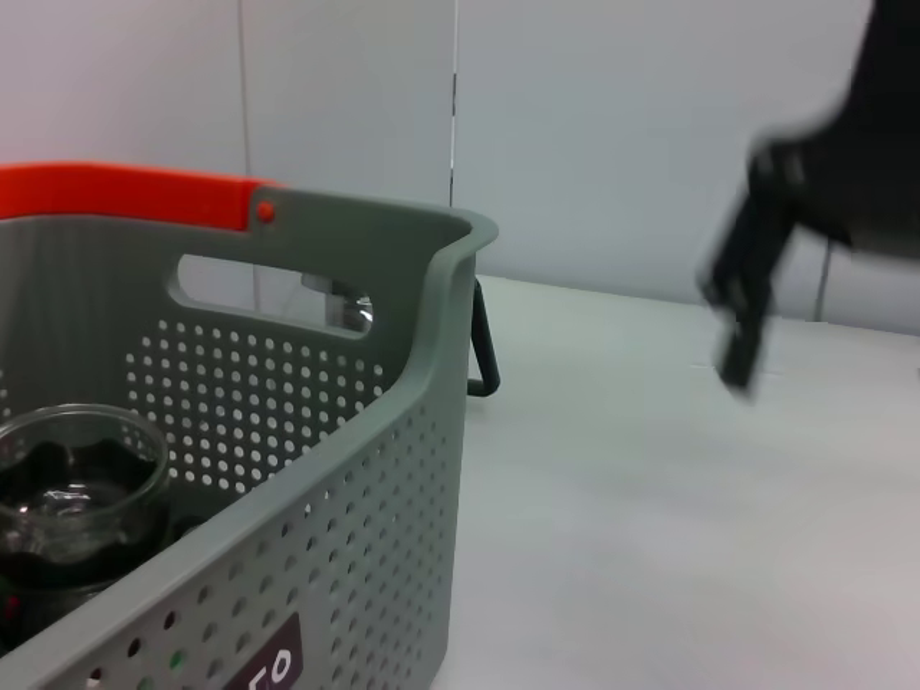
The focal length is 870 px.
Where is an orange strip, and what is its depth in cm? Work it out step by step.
Pixel: (39, 187)
Edges: (130, 218), (133, 168)
Size in pixels = sqrt((133 - 130)^2 + (218 - 168)^2) = 50 px
Real size: about 2.4 cm
Depth = focal length * real size / size in pixels = 870 * 2.4 / 50 = 41.8 cm
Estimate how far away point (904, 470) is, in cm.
56.4
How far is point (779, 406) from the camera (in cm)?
65.5
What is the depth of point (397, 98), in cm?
80.5
